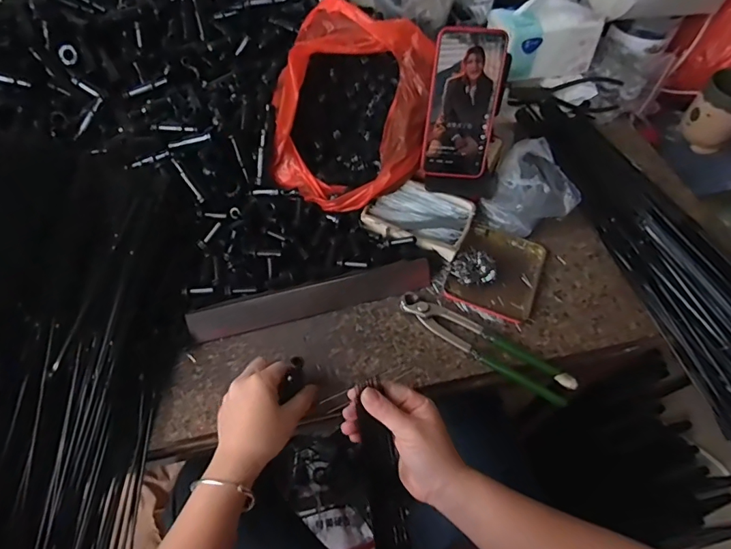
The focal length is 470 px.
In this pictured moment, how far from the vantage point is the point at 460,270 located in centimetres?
57.2

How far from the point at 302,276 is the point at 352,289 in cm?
6.3

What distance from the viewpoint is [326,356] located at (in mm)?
520

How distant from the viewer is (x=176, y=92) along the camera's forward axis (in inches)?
24.75

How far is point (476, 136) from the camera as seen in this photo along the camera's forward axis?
1.884 ft

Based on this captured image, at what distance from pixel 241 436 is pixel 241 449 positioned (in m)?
0.011

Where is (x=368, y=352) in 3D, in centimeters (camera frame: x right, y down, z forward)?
(0.2, 8.7, 52.4)

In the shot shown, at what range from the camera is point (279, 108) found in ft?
1.956

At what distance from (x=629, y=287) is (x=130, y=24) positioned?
76.7 cm

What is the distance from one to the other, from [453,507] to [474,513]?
0.058ft

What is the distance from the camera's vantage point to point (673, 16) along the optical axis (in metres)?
0.756

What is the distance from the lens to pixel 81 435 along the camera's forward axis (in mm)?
423

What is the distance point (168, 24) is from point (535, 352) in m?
0.687

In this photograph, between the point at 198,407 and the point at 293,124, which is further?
the point at 293,124

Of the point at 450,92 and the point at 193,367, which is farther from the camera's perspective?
the point at 450,92

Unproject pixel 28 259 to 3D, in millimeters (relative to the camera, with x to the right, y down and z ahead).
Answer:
(-350, -15, 459)

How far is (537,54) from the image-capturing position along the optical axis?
743 mm

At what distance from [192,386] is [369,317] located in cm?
21.1

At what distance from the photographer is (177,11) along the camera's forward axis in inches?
27.09

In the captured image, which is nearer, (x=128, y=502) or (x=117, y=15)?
(x=128, y=502)

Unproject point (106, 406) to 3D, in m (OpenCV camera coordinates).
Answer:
(-0.256, 0.130, 0.442)

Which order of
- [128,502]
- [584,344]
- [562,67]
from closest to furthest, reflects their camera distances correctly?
[128,502]
[584,344]
[562,67]

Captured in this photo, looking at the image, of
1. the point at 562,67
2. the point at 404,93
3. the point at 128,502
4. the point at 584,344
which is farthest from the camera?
the point at 562,67
